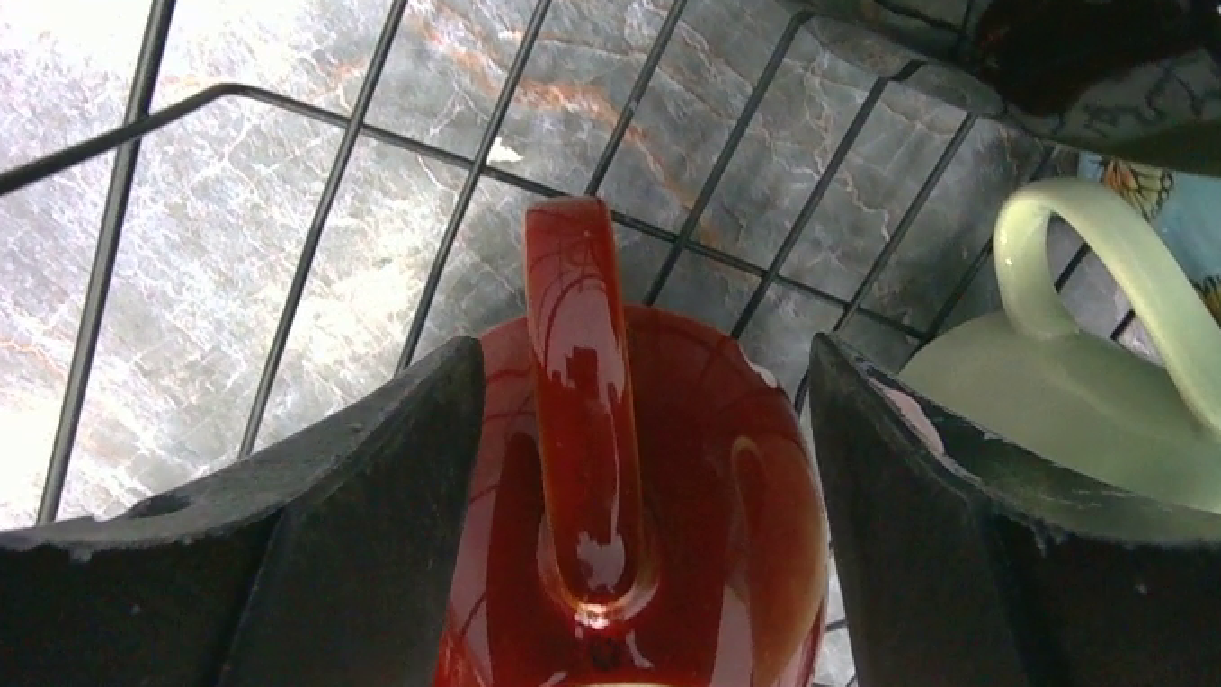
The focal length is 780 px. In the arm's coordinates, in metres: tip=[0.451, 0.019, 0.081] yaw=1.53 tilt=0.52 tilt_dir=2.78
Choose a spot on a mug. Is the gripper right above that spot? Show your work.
Mug: pixel (642, 554)
Going straight down, the gripper lands at: (601, 236)
Error right in the picture ≈ -0.005 m (as if seen from straight overhead; perspective puts the point's pixel right of the landing spot)
Error up in the picture ≈ -0.020 m
Picture right, in the arm's axes = (cos(yaw), sin(yaw)) = (cos(1.53), sin(1.53)) = (0.041, 0.999)
Picture up, in the arm's axes = (-sin(yaw), cos(yaw)) = (-0.999, 0.041)
Move = error right × picture right + error up × picture up = -0.005 × (0.041, 0.999) + (-0.020) × (-0.999, 0.041) = (0.020, -0.006) m
Goal = tip + move = (0.451, 0.019) + (0.020, -0.006) = (0.471, 0.013) m
Distance to move = √(0.020² + (-0.006)²) = 0.021 m
Lined up (within 0.02 m)? 0.021 ≥ 0.02, so no
